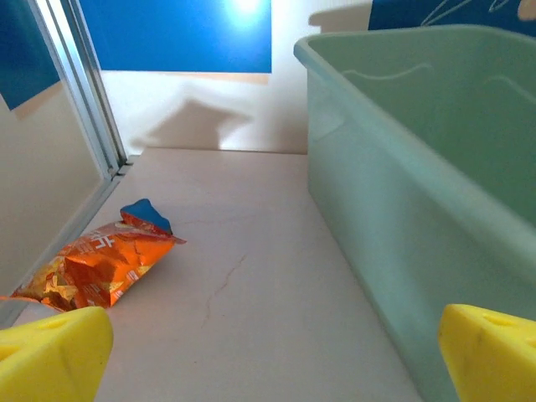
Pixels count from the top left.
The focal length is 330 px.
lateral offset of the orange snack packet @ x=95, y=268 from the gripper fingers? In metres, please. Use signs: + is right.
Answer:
-0.149
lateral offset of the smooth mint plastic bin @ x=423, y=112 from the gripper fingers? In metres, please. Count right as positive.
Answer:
+0.206
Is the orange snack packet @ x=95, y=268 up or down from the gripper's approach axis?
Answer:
down
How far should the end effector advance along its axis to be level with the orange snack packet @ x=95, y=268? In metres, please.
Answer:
0.154
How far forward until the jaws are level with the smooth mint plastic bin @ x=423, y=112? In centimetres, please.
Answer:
38.5
